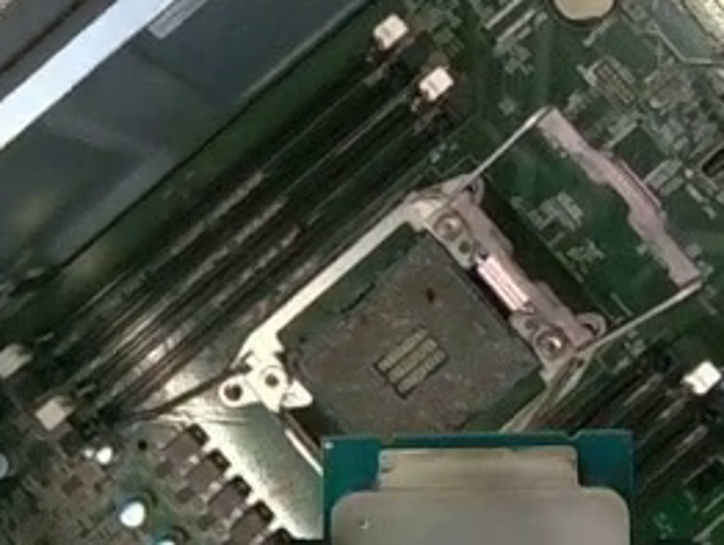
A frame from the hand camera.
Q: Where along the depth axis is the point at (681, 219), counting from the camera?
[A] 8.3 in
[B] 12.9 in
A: B
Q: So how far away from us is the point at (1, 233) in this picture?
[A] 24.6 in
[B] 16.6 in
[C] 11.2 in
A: C
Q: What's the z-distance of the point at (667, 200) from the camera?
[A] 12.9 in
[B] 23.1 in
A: A
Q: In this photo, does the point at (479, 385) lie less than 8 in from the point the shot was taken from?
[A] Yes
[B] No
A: B
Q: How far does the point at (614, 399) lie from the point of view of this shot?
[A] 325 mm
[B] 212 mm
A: A
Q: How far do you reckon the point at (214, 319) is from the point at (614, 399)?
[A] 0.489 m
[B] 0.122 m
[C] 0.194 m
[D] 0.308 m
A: B
